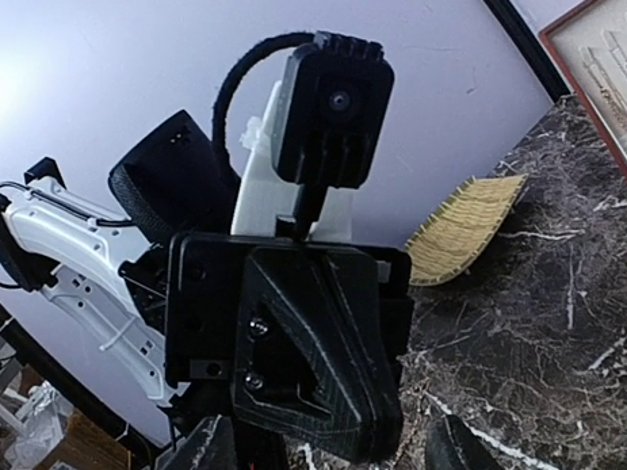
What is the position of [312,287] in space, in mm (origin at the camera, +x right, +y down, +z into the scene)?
(0, 17, 148)

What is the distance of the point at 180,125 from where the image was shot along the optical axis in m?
0.235

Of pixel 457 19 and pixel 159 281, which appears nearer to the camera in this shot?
pixel 159 281

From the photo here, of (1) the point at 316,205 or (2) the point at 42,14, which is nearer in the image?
(1) the point at 316,205

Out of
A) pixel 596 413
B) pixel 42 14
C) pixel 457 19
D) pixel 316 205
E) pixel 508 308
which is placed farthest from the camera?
pixel 457 19

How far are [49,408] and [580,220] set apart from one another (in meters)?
0.922

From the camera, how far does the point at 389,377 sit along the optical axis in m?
0.120

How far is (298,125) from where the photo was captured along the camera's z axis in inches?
6.21

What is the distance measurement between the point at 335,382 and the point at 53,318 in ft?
2.404

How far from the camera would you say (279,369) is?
0.158 meters

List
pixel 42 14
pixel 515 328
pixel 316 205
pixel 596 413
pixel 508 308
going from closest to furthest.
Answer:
pixel 316 205
pixel 596 413
pixel 515 328
pixel 508 308
pixel 42 14

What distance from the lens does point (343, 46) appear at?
0.485 feet

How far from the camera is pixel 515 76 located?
0.760 metres

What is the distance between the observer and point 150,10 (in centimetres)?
62.8

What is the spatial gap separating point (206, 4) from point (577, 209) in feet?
1.967

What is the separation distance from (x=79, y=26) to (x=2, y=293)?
0.457m

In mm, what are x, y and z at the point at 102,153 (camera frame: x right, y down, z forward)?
(-327, -121, 659)

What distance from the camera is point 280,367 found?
6.21 inches

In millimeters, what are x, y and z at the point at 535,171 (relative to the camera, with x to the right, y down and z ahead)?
(323, -89, 617)

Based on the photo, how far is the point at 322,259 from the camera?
16.5 centimetres

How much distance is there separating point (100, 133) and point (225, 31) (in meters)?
0.248

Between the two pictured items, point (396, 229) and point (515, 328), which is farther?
point (396, 229)

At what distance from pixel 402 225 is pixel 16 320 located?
0.685 metres
